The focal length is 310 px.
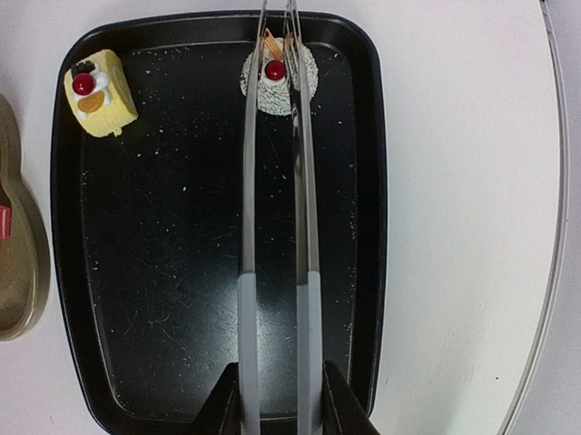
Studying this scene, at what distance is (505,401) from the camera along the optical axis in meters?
0.263

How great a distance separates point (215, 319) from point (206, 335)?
0.053ft

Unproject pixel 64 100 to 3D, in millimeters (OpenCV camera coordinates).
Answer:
(-163, -88, 181)

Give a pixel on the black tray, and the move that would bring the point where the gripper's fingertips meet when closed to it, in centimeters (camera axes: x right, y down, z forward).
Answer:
(182, 272), offset (-7.5, -1.2, 12.6)

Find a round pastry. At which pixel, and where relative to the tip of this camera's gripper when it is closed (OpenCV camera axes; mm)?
(279, 77), offset (-3, -146, 101)

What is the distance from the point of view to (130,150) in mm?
210

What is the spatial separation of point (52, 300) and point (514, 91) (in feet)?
1.560

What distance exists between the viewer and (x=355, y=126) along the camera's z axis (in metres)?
0.224

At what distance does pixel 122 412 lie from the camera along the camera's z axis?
0.219m

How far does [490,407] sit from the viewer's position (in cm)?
26.1

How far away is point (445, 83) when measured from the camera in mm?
231

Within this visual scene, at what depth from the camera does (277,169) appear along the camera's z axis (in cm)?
22.1

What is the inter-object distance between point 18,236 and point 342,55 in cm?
30.6

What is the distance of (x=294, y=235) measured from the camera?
225 millimetres

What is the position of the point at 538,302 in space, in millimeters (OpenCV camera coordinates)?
(281, 93, 257)

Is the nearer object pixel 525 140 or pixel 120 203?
pixel 120 203

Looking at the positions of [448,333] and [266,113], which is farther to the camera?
[448,333]

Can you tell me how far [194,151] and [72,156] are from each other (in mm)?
98

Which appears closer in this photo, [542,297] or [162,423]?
[162,423]
